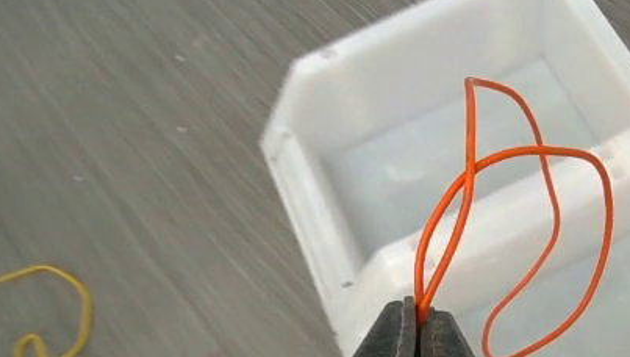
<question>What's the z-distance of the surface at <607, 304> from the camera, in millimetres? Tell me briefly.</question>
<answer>In camera coordinates, the surface at <607, 304> has a depth of 316 mm.</answer>
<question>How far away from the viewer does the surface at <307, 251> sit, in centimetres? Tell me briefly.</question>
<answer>From the lens, the surface at <307, 251> is about 34.9 cm away.</answer>
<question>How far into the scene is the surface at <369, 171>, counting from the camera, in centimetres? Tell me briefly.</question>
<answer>Measured from the camera, the surface at <369, 171> is 39.2 cm away.</answer>
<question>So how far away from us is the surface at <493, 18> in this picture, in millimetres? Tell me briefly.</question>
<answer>The surface at <493, 18> is at a depth of 346 mm.</answer>
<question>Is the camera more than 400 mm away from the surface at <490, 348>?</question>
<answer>no</answer>
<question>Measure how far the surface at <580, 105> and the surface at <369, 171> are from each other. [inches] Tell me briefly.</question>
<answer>Straight-line distance, the surface at <580, 105> to the surface at <369, 171>: 4.9 in.</answer>
